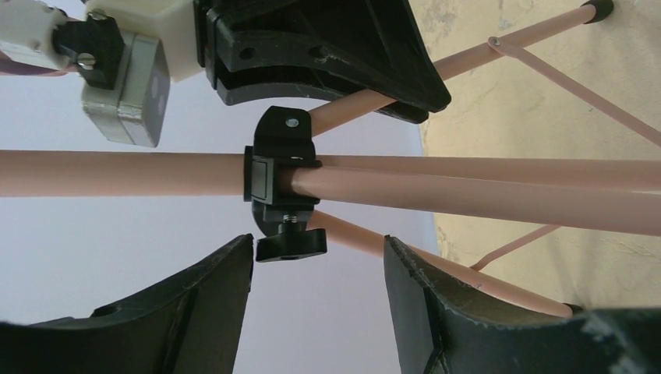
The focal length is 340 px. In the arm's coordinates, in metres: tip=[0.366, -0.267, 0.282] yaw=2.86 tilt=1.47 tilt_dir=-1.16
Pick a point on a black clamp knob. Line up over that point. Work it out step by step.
Black clamp knob: pixel (281, 151)
Going straight down, the gripper lands: right of the image
Gap right in the image ≈ 0.016 m (as if seen from straight overhead; perspective puts the point's pixel left of the landing spot)
Gap up in the image ≈ 0.039 m
Image right, in the arm's axes = (cos(yaw), sin(yaw)) = (cos(2.86), sin(2.86)) = (-0.961, 0.278)
Image up, in the arm's axes = (-sin(yaw), cos(yaw)) = (-0.278, -0.961)
Move = gap right * image right + gap up * image up = 0.016 * (-0.961, 0.278) + 0.039 * (-0.278, -0.961) = (-0.026, -0.033) m
Target = tip + move = (0.366, -0.267) + (-0.026, -0.033) = (0.340, -0.300) m
Length of the move = sqrt((-0.026)^2 + (-0.033)^2) = 0.042 m
Already lined up (within 0.02 m)? 0.042 >= 0.02, so no
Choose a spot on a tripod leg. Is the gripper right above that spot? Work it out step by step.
Tripod leg: pixel (595, 209)
Going straight down, the gripper lands: right of the image
Gap right in the image ≈ 0.059 m (as if seen from straight overhead; perspective puts the point's pixel left of the landing spot)
Gap up in the image ≈ 0.017 m
Image right, in the arm's axes = (cos(yaw), sin(yaw)) = (cos(2.86), sin(2.86)) = (-0.961, 0.278)
Image up, in the arm's axes = (-sin(yaw), cos(yaw)) = (-0.278, -0.961)
Move = gap right * image right + gap up * image up = 0.059 * (-0.961, 0.278) + 0.017 * (-0.278, -0.961) = (-0.061, 0.000) m
Target = tip + move = (0.366, -0.267) + (-0.061, 0.000) = (0.305, -0.267) m
Length of the move = sqrt((-0.061)^2 + 0.000^2) = 0.061 m
Lined up (within 0.02 m)? 0.061 >= 0.02, so no
